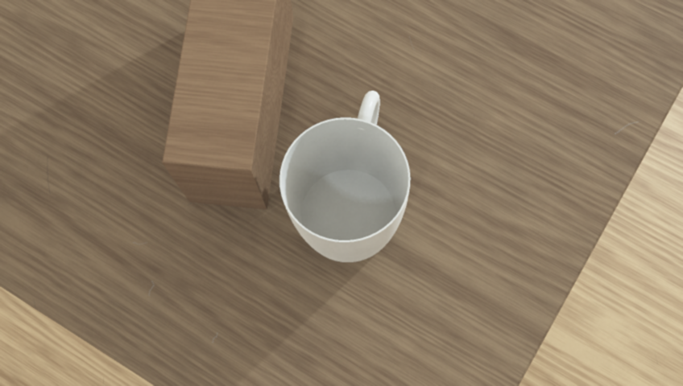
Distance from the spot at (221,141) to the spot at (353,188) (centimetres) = 13.2
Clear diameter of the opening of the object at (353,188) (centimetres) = 8.7
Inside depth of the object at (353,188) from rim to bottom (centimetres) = 9.4
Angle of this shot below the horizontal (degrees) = 73
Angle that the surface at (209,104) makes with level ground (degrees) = 0
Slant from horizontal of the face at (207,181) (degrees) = 90
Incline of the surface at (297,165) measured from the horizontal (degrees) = 87
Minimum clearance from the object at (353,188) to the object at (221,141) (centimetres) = 1.9
